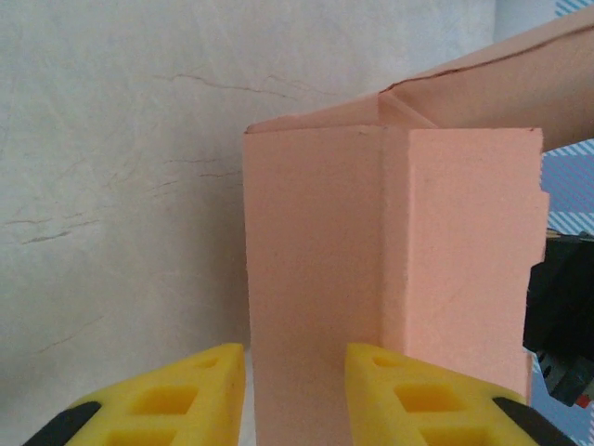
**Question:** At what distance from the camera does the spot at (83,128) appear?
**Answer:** Its depth is about 93 mm.

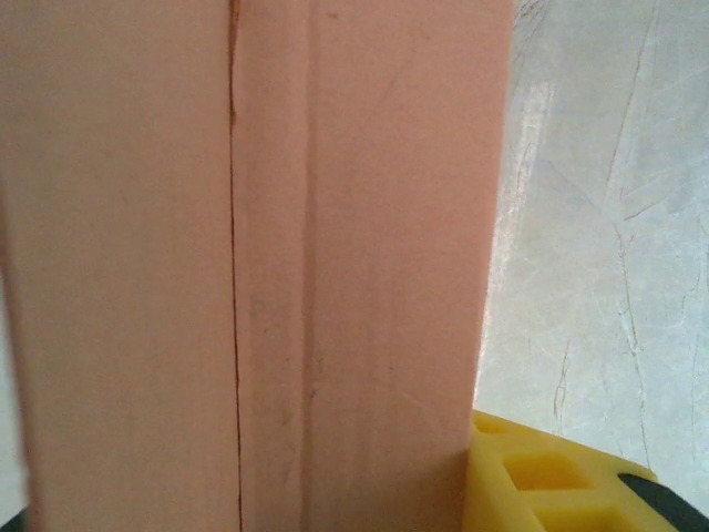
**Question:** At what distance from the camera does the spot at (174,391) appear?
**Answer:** Its depth is about 53 mm.

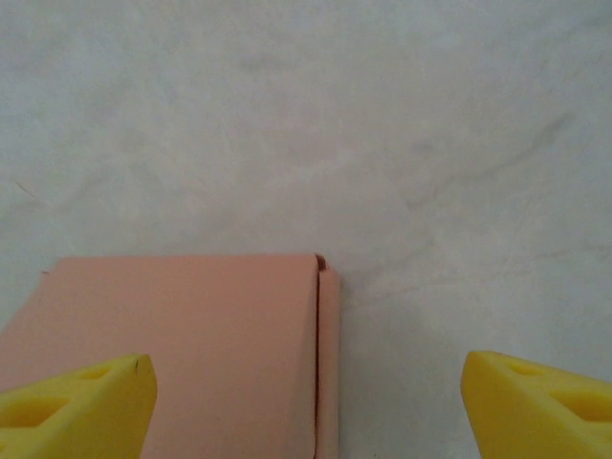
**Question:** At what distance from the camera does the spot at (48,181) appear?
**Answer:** Its depth is about 265 mm.

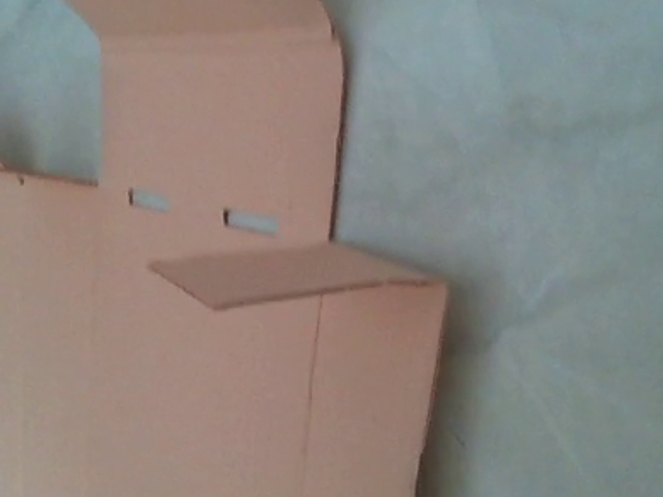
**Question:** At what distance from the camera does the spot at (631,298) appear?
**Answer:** Its depth is about 115 mm.

